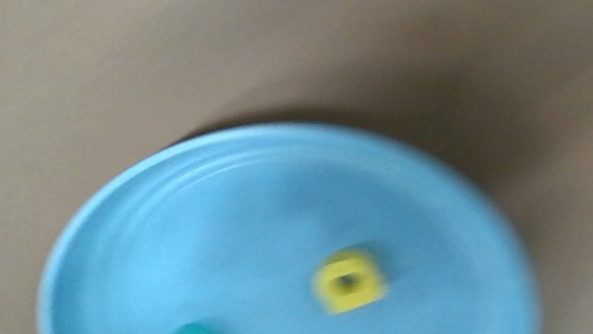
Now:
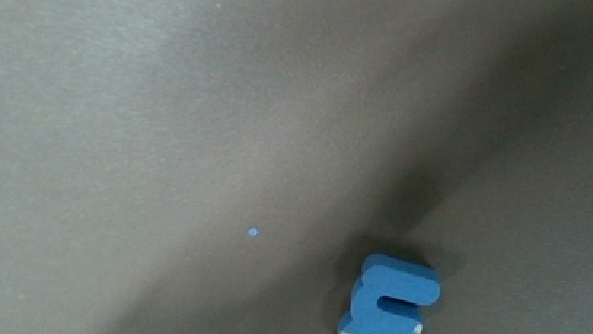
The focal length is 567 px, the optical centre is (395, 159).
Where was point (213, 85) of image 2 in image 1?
out of view
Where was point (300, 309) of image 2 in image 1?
out of view
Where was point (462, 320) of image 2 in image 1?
out of view
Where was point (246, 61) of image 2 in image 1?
out of view
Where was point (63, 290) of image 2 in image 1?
out of view
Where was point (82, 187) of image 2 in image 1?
out of view
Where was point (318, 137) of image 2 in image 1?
out of view
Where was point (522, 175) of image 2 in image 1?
out of view
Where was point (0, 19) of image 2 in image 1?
out of view
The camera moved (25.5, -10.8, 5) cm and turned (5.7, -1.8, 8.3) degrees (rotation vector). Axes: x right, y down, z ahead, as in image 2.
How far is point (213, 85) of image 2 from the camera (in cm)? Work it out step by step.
In image 1: out of view, so can't triangulate
Estimated depth: about 15.2 cm
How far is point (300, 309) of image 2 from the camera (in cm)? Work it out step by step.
In image 1: out of view, so can't triangulate
Estimated depth: about 17.5 cm
